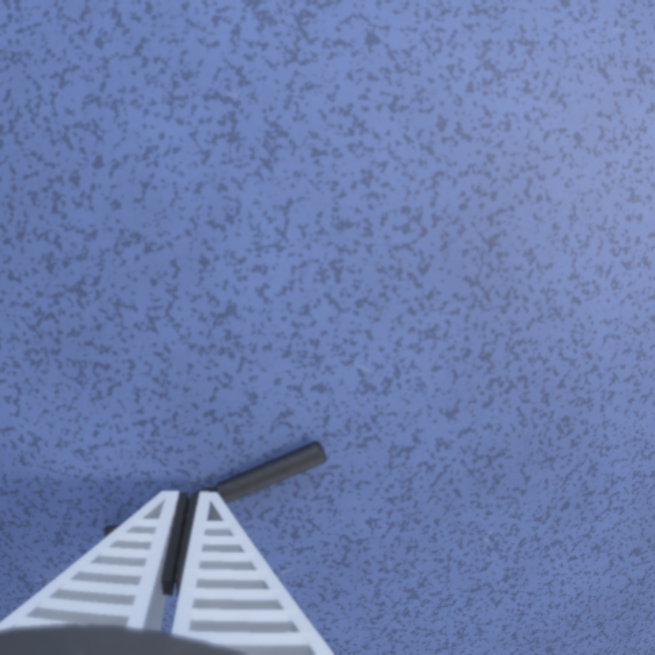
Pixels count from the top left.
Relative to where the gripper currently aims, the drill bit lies 2 centimeters right and 1 centimeter up.
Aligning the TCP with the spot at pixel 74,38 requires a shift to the left.
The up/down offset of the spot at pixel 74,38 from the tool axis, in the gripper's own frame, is 12 centimeters up.
